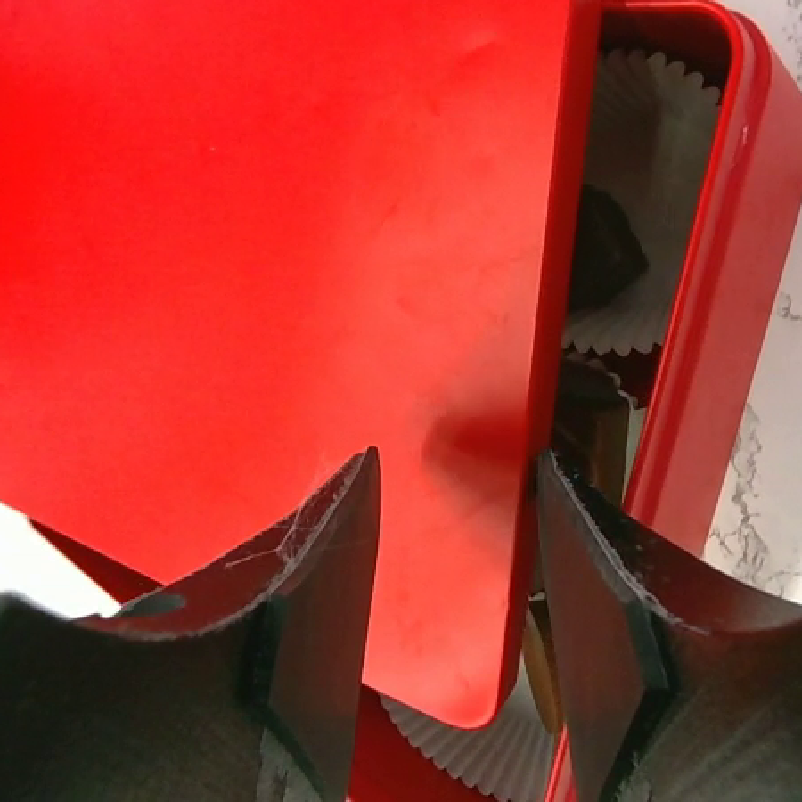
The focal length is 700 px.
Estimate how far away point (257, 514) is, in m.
0.19
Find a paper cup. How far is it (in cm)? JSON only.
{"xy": [647, 125], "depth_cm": 18.0}
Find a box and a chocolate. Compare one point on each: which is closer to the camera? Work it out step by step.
Box: at (736, 303), depth ≈ 14.2 cm
Chocolate: at (605, 250), depth ≈ 17.2 cm
Depths: 14.2 < 17.2
Closer: box
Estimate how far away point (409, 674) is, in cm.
17.1
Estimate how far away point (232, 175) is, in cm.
17.8
